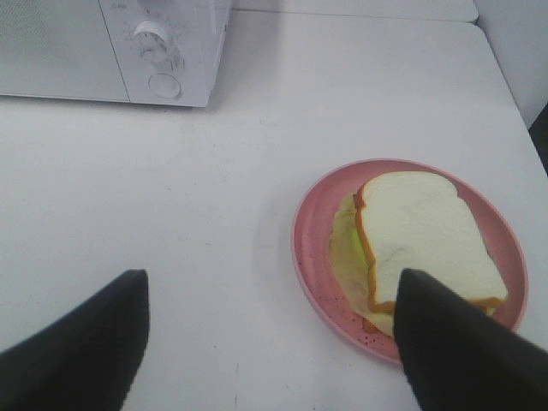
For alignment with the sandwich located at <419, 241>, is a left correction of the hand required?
no

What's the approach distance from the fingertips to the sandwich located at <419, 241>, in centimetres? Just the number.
22.6

